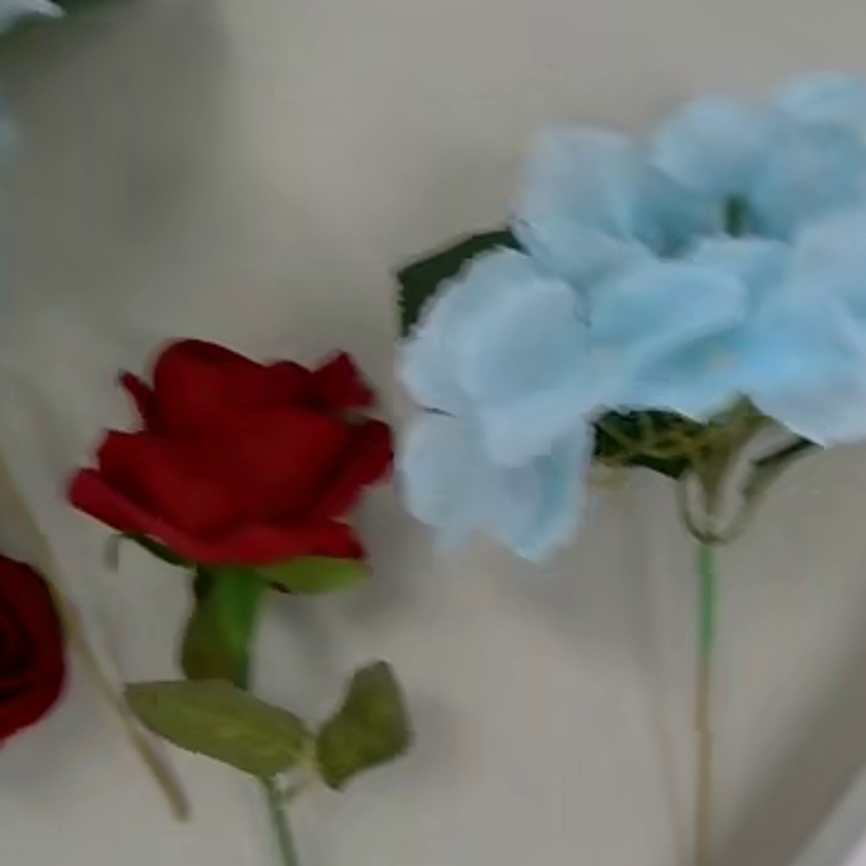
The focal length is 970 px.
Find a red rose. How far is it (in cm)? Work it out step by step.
Pixel: (212, 456)
Edge pixels: (101, 442), (388, 470)
Size in the image = √((388 − 101)² + (470 − 442)²) = 288 px
Real size ≈ 7.7 cm
Distance from the camera = focal length × real size / size in the image = 970 × 7.7 / 288 = 25.9 cm
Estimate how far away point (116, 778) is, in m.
0.36
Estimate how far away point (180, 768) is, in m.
0.36
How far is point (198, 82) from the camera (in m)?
0.29
